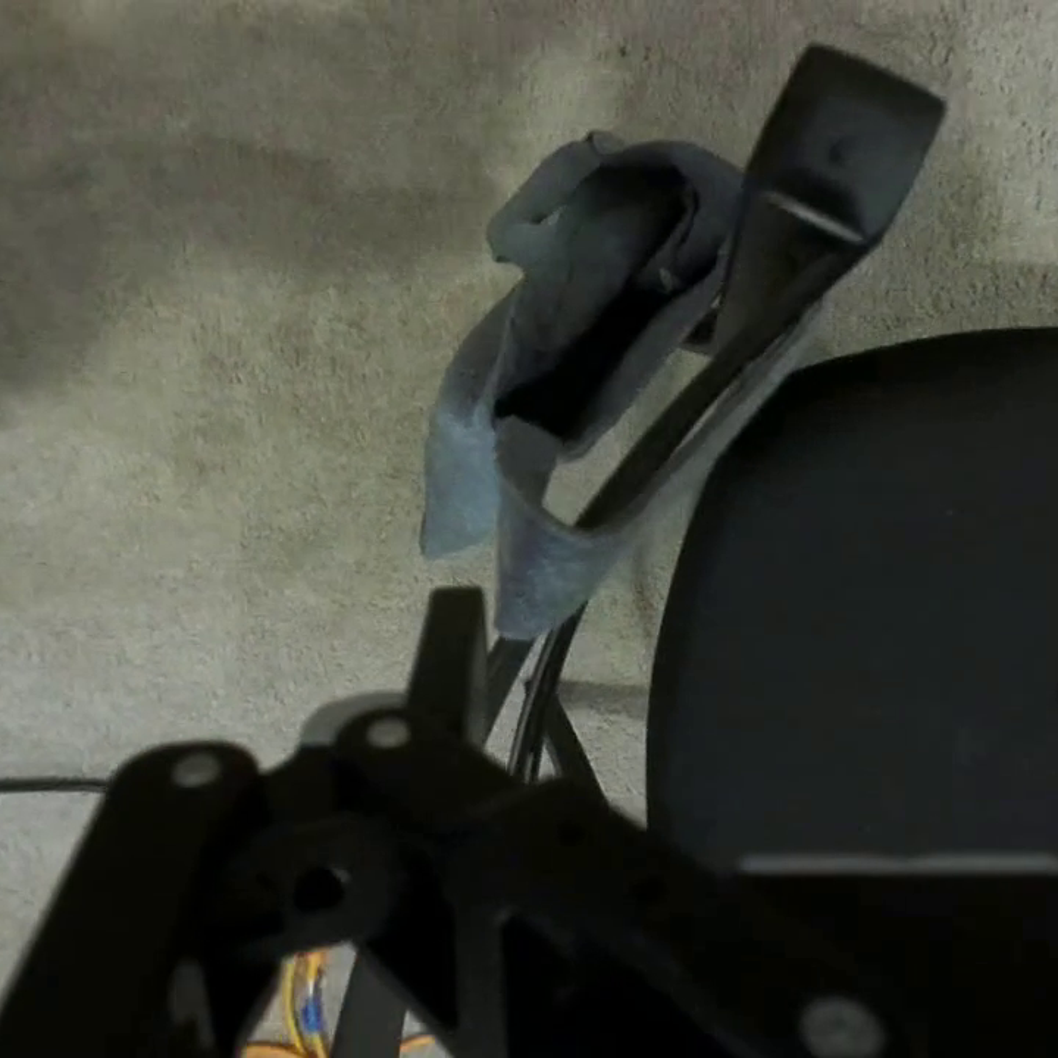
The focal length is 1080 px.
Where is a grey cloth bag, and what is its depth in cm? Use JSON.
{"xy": [612, 229], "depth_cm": 60.3}
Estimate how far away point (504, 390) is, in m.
0.46
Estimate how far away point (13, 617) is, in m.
1.08
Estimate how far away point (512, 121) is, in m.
1.03
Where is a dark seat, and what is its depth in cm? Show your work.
Pixel: (970, 472)
Edges: (1029, 849), (1050, 331)
Span in pixels = sqrt((1050 - 1029)^2 + (849 - 331)^2) = 518 px
True span ≈ 31.2 cm
Depth = focal length * true span / span in pixels = 1080 * 31.2 / 518 = 65.1 cm
